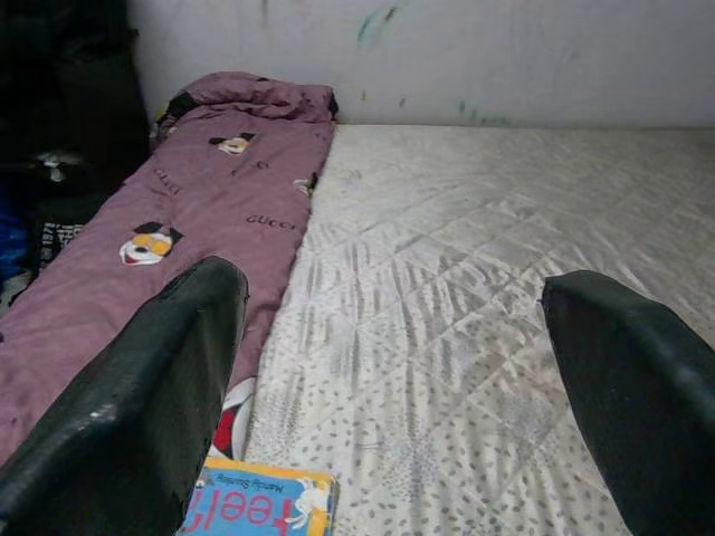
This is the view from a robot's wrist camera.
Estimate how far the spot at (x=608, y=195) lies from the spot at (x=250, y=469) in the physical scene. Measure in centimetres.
94.3 cm
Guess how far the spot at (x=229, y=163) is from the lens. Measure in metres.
1.065 m
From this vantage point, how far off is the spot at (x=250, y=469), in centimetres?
46.3 cm
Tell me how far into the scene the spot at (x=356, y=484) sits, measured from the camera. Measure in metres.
0.467 m
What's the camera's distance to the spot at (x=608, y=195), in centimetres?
101.6 cm
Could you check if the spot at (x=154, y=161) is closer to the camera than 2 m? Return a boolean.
true
